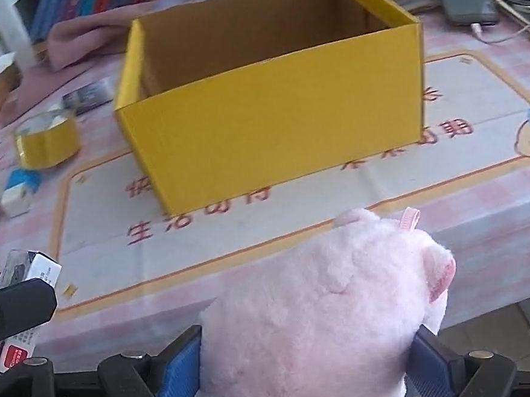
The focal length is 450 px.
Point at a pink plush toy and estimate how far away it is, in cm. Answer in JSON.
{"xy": [321, 344], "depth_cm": 11.5}
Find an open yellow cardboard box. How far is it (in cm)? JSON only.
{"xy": [273, 121], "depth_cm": 34.2}
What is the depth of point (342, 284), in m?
0.122
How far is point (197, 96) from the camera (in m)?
0.309
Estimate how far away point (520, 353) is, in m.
0.977
